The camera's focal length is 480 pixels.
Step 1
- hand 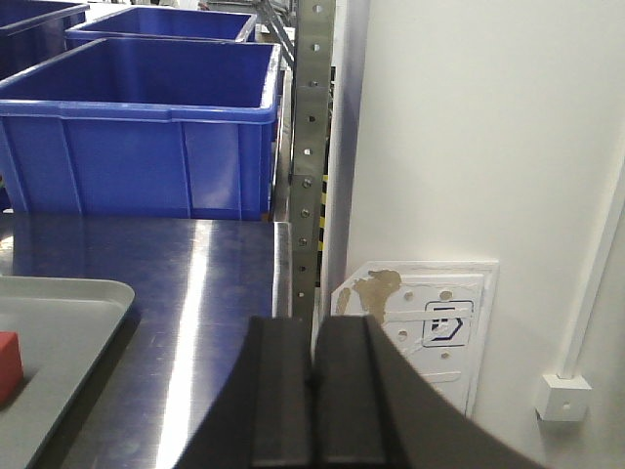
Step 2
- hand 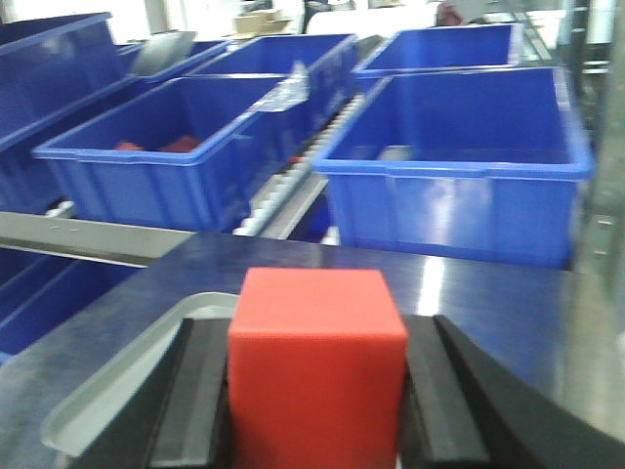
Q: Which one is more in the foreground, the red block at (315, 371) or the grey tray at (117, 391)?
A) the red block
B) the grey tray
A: A) the red block
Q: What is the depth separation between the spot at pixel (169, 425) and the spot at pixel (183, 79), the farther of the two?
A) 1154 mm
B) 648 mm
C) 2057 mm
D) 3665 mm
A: A) 1154 mm
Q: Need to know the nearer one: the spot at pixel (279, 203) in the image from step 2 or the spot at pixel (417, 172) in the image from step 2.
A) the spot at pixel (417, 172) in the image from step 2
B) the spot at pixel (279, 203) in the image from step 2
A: A) the spot at pixel (417, 172) in the image from step 2
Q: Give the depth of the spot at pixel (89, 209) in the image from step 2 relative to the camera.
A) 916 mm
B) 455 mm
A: A) 916 mm
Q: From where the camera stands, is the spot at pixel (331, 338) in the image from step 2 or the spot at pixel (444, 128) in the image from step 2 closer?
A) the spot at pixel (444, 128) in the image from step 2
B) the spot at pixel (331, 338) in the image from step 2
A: B) the spot at pixel (331, 338) in the image from step 2
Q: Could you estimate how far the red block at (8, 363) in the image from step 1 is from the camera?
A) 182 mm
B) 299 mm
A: B) 299 mm
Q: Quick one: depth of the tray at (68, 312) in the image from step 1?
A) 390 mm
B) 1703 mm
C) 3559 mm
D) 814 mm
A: A) 390 mm
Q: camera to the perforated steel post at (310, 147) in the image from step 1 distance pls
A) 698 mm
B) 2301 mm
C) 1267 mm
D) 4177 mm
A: A) 698 mm
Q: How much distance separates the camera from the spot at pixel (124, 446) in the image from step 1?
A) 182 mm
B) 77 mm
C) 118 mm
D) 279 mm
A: D) 279 mm
